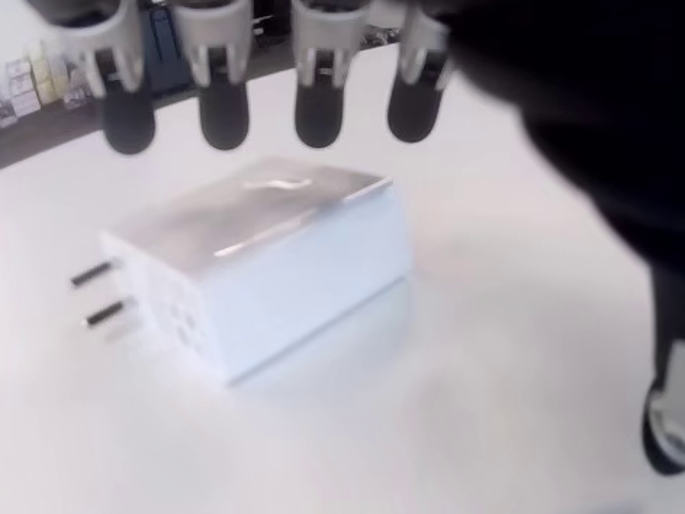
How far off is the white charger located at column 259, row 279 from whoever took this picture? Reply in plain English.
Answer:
About 12.6 centimetres from the camera.
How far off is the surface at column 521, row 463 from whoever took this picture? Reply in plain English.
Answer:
About 10.1 centimetres from the camera.
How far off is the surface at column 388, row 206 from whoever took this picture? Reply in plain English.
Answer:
About 14.6 centimetres from the camera.
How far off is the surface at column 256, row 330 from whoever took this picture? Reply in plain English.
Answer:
About 13.0 centimetres from the camera.
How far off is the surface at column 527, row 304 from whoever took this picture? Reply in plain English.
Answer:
About 14.5 centimetres from the camera.
